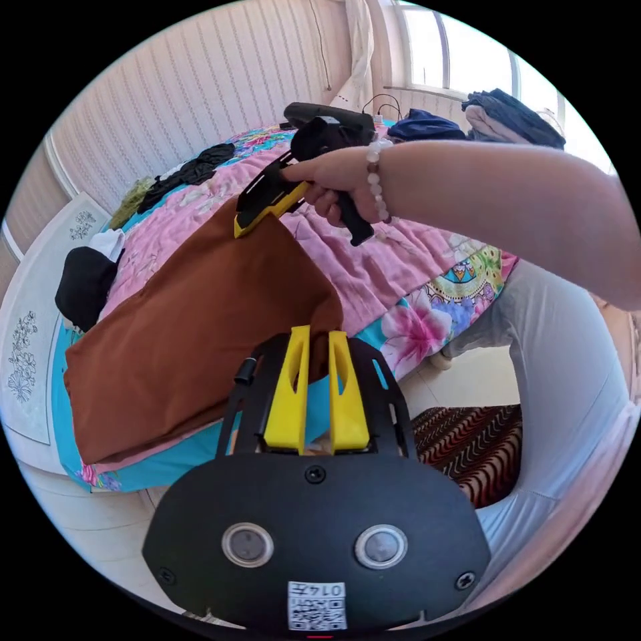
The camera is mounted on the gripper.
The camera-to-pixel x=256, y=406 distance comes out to 70 mm.
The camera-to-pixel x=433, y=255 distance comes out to 231 mm.
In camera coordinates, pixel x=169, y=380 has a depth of 183 mm.
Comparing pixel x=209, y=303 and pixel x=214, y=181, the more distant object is pixel x=214, y=181.
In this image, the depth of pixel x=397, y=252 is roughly 231 mm.
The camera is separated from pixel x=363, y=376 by 86 mm.
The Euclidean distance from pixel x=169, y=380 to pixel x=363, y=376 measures 236 mm.
